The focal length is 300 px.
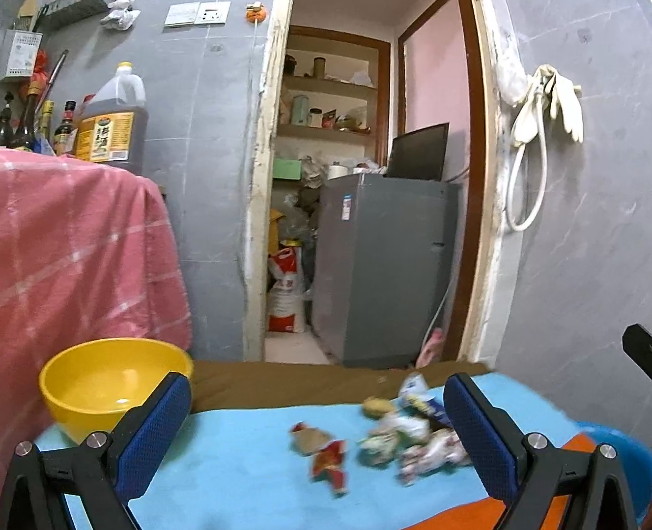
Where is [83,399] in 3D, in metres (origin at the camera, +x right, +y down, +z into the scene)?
(-0.223, 0.119, 0.189)

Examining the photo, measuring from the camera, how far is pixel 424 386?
0.28m

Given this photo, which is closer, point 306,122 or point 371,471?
point 371,471

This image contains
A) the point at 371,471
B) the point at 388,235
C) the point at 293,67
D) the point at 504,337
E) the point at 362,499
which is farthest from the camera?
the point at 293,67

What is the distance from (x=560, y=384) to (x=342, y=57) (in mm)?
2338

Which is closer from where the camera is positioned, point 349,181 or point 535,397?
point 535,397

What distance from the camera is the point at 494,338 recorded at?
2.992 feet

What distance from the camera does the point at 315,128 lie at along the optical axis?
1874 millimetres

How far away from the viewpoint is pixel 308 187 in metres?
1.75

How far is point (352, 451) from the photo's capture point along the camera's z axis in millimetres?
218

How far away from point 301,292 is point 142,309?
4.266 ft

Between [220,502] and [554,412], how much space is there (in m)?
0.32

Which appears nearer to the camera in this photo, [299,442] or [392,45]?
[299,442]

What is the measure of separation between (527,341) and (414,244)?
596mm

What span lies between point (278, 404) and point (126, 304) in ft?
0.93

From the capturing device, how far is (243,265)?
702 mm

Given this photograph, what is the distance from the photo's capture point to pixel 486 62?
76.6cm

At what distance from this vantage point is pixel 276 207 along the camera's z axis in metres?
1.69

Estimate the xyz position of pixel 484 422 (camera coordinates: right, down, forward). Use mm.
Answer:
(47, 45, 70)

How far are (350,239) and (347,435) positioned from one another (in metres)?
0.97

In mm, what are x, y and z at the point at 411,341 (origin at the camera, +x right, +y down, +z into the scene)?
(390, 341, 1289)

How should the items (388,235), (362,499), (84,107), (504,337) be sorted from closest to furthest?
(362,499) < (84,107) < (504,337) < (388,235)

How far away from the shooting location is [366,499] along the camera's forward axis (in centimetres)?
16.5
